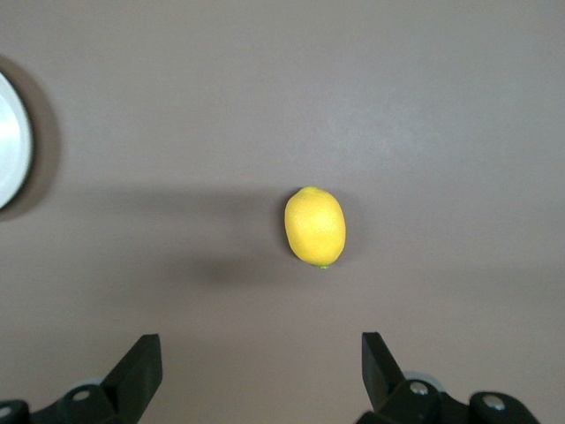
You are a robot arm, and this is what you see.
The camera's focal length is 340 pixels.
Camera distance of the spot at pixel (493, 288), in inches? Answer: 16.0 inches
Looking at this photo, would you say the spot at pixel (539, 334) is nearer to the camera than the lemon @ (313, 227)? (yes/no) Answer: no
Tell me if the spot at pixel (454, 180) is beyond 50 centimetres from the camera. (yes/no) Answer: no
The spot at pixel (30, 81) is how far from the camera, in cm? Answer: 39.0 centimetres
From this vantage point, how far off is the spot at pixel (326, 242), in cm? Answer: 34.8 centimetres
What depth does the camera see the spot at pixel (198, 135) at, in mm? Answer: 393 millimetres
